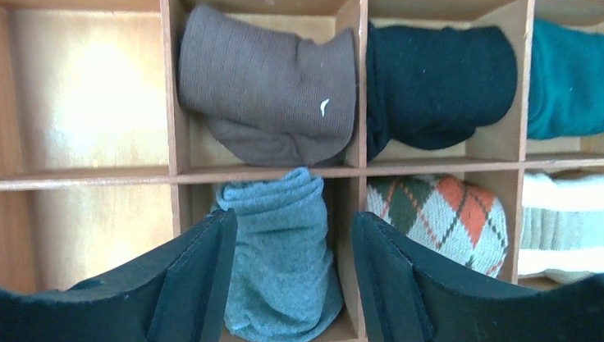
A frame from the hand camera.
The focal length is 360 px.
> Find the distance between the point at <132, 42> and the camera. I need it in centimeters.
About 18.0 centimeters.
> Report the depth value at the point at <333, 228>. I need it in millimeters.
About 203 millimeters.
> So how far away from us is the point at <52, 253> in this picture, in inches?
About 7.3 inches.
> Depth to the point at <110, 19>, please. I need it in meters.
About 0.177 meters.
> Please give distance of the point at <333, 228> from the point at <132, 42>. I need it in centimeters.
About 14.5 centimeters.
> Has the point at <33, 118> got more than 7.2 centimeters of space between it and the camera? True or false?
True.
